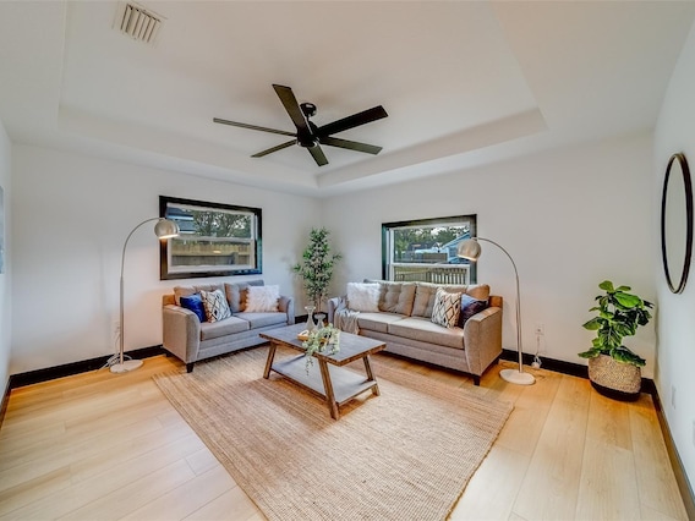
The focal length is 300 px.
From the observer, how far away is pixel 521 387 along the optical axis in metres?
2.88

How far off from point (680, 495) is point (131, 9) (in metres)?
3.92

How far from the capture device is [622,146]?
2.90 m

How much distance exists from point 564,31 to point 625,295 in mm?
2193

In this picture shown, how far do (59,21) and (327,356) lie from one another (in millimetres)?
2549

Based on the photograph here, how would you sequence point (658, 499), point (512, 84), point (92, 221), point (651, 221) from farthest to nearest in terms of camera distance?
point (92, 221), point (651, 221), point (512, 84), point (658, 499)

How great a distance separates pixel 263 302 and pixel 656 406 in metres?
4.12

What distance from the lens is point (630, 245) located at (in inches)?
113

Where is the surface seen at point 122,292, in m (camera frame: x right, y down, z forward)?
(-2.65, 0.38, 3.44)

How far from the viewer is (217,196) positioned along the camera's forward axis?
14.2ft

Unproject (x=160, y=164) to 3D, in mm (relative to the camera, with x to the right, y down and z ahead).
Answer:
(-2280, -1174, 3573)

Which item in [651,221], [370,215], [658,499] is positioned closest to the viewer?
[658,499]

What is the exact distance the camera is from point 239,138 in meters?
3.38

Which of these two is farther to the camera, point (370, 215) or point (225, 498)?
point (370, 215)

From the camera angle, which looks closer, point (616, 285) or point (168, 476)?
point (168, 476)

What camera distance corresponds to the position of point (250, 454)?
6.27ft

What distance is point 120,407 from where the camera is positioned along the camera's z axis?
2.48 metres

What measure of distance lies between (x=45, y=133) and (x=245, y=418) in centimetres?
316

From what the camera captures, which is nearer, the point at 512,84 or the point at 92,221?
the point at 512,84

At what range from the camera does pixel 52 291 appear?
3090mm

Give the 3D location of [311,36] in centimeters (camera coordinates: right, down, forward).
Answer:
(-22, -136, 179)

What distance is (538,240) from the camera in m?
3.38

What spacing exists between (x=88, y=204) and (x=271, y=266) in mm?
2499
